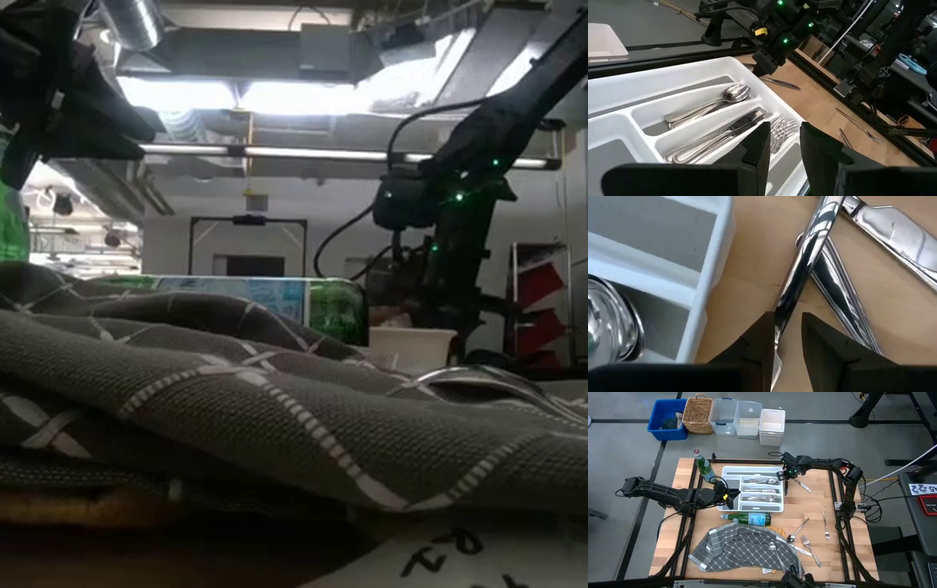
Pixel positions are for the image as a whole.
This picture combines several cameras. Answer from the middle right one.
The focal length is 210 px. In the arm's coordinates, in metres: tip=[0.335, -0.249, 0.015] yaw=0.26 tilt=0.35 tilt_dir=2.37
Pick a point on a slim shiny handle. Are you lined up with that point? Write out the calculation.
Slim shiny handle: pixel (783, 309)
Going straight down, the gripper lands at: (792, 317)
Error right in the image ≈ -0.005 m
Error up in the image ≈ 0.004 m
Image right, in the arm's axes = (cos(yaw), sin(yaw)) = (cos(0.26), sin(0.26)) = (0.966, 0.257)
Image up, in the arm's axes = (-sin(yaw), cos(yaw)) = (-0.257, 0.966)
Move = error right * image right + error up * image up = -0.005 * (0.966, 0.257) + 0.004 * (-0.257, 0.966) = (-0.006, 0.003) m
Goal = tip + move = (0.335, -0.249) + (-0.006, 0.003) = (0.329, -0.246) m
Distance to move = sqrt((-0.006)^2 + 0.003^2) = 0.007 m
Lined up (within 0.02 m)? 0.007 < 0.02, so yes
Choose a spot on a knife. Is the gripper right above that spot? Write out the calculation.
Knife: pixel (912, 238)
Going straight down, the gripper lands at: (792, 317)
Error right in the image ≈ 0.063 m
Error up in the image ≈ 0.043 m
Image right, in the arm's axes = (cos(yaw), sin(yaw)) = (cos(0.26), sin(0.26)) = (0.966, 0.257)
Image up, in the arm's axes = (-sin(yaw), cos(yaw)) = (-0.257, 0.966)
Move = error right * image right + error up * image up = 0.063 * (0.966, 0.257) + 0.043 * (-0.257, 0.966) = (0.050, 0.058) m
Goal = tip + move = (0.335, -0.249) + (0.050, 0.058) = (0.385, -0.191) m
Distance to move = sqrt(0.050^2 + 0.058^2) = 0.077 m
Lined up (within 0.02 m)? 0.077 >= 0.02, so no
